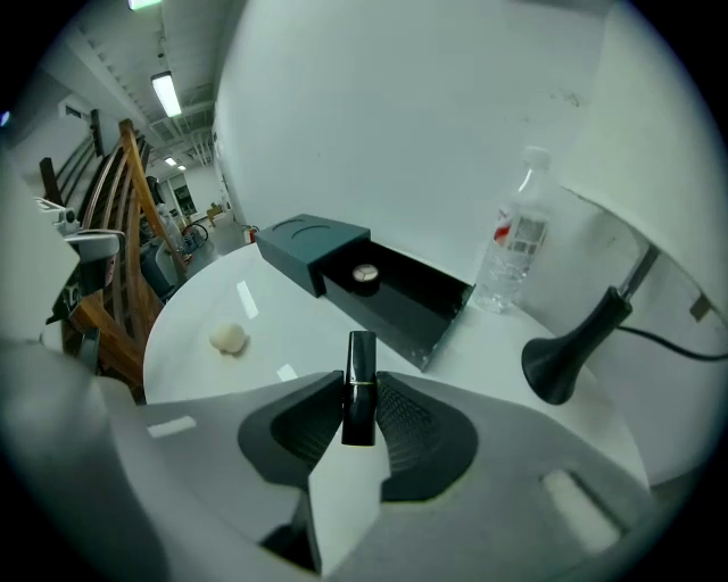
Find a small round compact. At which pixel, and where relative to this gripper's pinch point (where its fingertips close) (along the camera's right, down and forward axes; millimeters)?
(364, 274), offset (12, -76, 182)

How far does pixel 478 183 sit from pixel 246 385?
1.393 ft

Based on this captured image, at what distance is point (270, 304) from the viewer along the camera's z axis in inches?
11.15

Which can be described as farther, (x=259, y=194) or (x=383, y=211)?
(x=259, y=194)

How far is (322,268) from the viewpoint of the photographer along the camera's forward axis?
10.48 inches

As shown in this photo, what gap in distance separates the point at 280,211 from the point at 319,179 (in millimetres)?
530

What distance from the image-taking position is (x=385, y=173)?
1.045 ft

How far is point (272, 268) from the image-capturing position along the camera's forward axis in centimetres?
36.9

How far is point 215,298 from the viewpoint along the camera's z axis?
12.00 inches

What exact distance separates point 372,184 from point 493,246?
288mm

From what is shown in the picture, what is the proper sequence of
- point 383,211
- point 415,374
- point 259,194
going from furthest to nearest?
point 259,194 → point 383,211 → point 415,374

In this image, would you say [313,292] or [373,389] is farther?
[313,292]

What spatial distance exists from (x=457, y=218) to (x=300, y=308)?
11.99 inches

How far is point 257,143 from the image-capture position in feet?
2.37

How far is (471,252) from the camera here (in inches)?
10.61

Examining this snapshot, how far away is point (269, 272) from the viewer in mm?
360

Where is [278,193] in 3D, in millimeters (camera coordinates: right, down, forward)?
(-447, -509, 804)

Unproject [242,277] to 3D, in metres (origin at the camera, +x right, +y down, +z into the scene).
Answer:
(-0.276, -0.024, 0.354)

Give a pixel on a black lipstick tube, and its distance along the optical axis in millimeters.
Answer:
[361, 388], 105 millimeters
